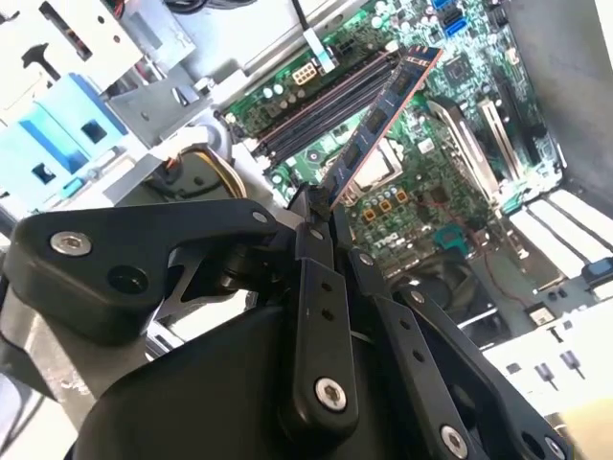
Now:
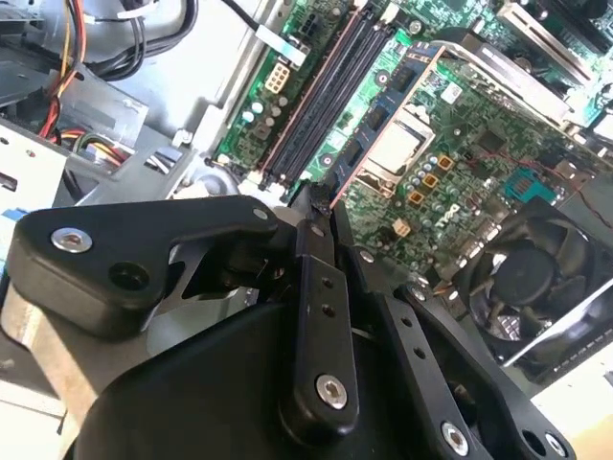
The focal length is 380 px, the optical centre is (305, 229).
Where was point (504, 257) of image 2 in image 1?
[417, 283]
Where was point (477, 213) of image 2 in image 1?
[409, 246]
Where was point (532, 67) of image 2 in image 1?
[486, 153]
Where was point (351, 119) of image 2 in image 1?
[346, 132]
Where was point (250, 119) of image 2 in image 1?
[268, 95]
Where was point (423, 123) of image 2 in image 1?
[397, 159]
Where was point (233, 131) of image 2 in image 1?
[248, 99]
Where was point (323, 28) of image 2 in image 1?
[354, 53]
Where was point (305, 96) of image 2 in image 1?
[320, 97]
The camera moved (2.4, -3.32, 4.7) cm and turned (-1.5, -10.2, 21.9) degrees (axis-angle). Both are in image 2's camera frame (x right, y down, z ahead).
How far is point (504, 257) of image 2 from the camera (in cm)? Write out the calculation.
Match in image 1: (417, 283)
Lens distortion: small
Corrected for the turn = (417, 283) rotated by (1.5, 10.2, -21.9) degrees = (505, 214)
Shift in y = 214 - 257 = -43 px
Pixels from centre = 214 - 229 = -15 px
Depth = (focal length * move down - pixels from centre * move ahead) / shift = (380 * (-3.32) - (-15) * 4.7) / (-43) = (-1261.6 - (-70.5)) / (-43) = -1191.1 / (-43) = 27.7 cm
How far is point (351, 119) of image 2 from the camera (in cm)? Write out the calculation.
Match in image 1: (346, 132)
Lens distortion: small
Corrected for the turn = (346, 132) rotated by (1.5, 10.2, -21.9) degrees = (372, 97)
Shift in y = 97 - 119 = -22 px
Pixels from centre = 97 - 229 = -132 px
Depth = (focal length * move down - pixels from centre * move ahead) / shift = (380 * (-3.32) - (-132) * 4.7) / (-22) = (-1261.6 - (-620.4)) / (-22) = -641.2 / (-22) = 29.1 cm
